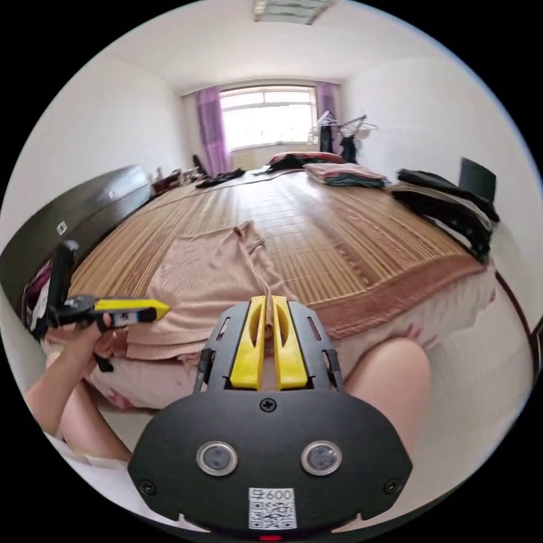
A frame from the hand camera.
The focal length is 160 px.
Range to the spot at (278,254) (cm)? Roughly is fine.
34
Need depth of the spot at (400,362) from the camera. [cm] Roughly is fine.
14
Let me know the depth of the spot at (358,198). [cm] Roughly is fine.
51
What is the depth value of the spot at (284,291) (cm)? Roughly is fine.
25
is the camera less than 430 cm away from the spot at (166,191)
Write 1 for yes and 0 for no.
1
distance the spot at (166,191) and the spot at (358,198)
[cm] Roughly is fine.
233
